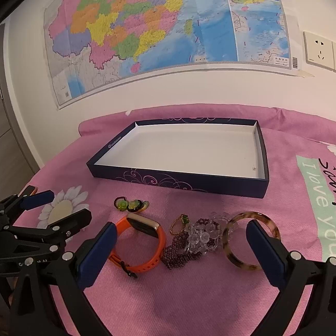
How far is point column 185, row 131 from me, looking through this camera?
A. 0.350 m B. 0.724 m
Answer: A.
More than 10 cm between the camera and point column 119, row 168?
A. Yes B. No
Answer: A.
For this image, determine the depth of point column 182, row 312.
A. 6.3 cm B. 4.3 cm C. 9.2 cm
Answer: C.
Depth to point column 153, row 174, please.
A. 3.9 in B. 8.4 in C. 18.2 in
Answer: B.
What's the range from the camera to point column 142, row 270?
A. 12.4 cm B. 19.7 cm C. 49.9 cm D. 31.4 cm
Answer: A.
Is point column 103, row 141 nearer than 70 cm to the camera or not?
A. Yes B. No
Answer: A.
